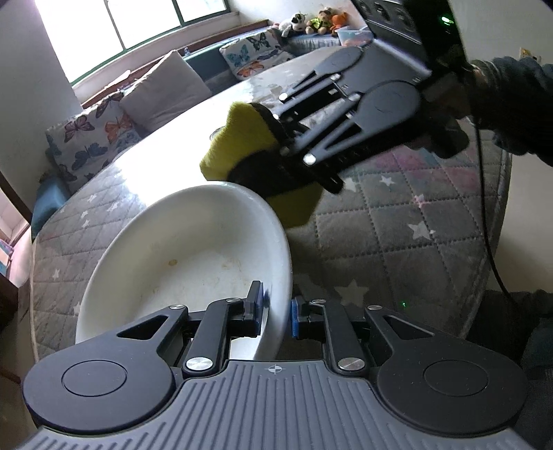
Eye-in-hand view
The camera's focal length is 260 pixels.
Estimate depth: the spot at pixel (202, 38). (Unit: cm) Reply in plain English. 210.6 centimetres from the camera.
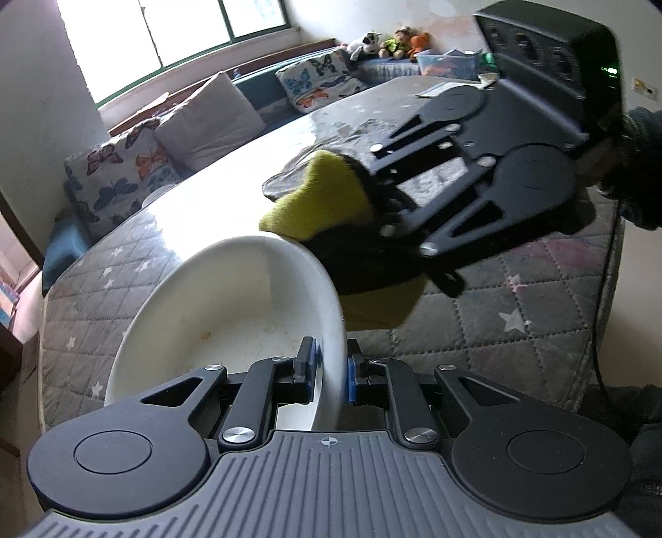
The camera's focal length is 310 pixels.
Estimate depth: the spot at pixel (219, 355). (Unit: cm) Reply in plain English. 19.9 centimetres from the camera.
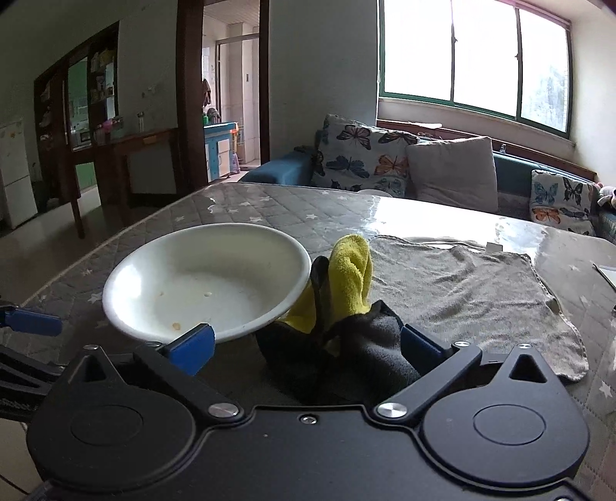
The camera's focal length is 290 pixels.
Estimate depth: the spot at pixel (437, 133). (Unit: cm) Reply in plain English. 176.4 centimetres from the camera.
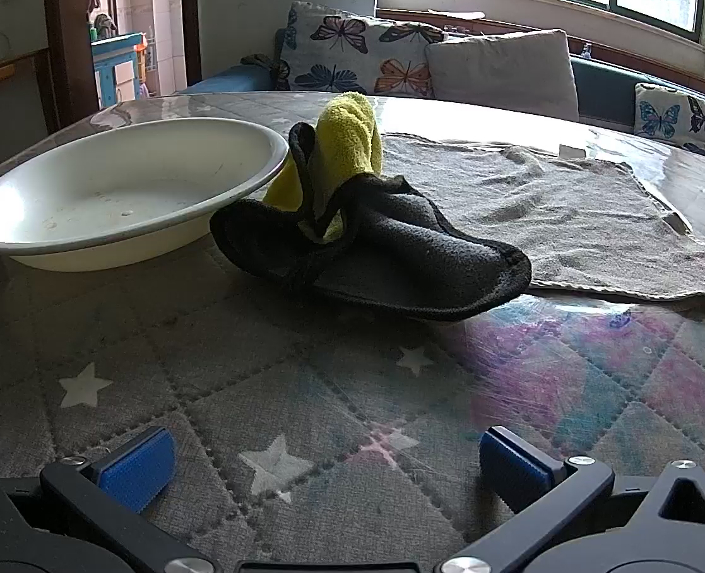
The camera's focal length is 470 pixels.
Estimate depth: the spot at pixel (447, 118). (Unit: cm) Reply in plain English. 56.0 centimetres from the camera.
